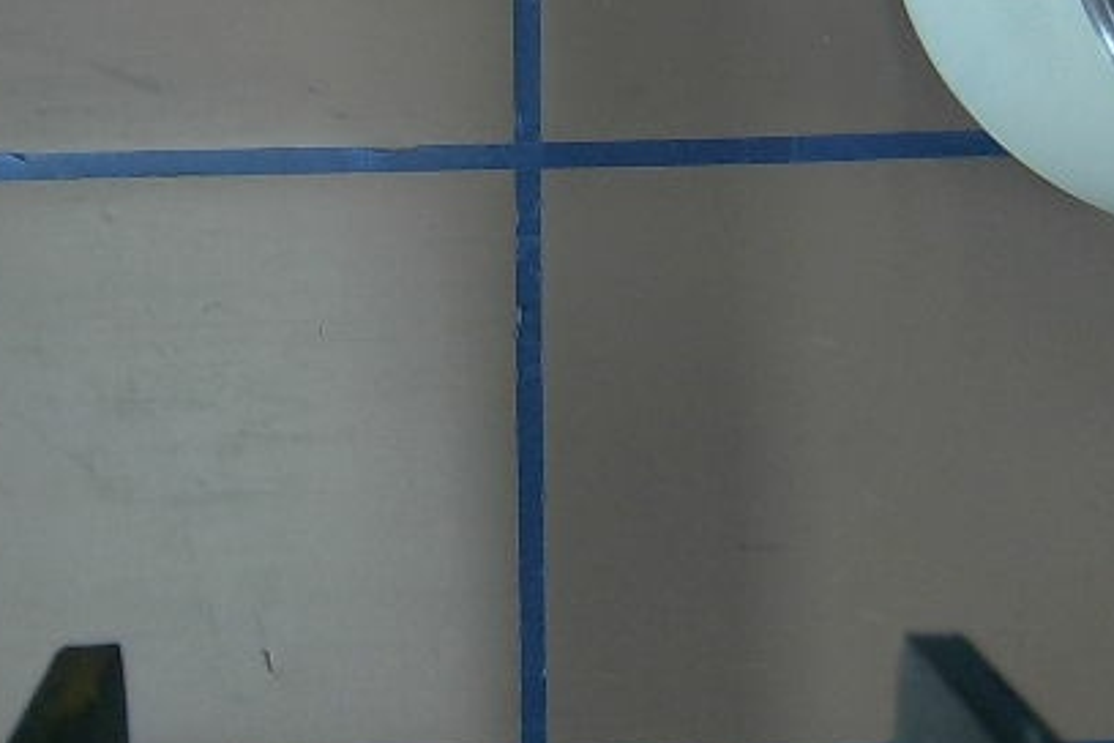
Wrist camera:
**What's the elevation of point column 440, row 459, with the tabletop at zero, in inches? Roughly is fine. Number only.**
0

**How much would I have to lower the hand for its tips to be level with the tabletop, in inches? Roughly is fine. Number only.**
12

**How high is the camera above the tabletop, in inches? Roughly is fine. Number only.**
18

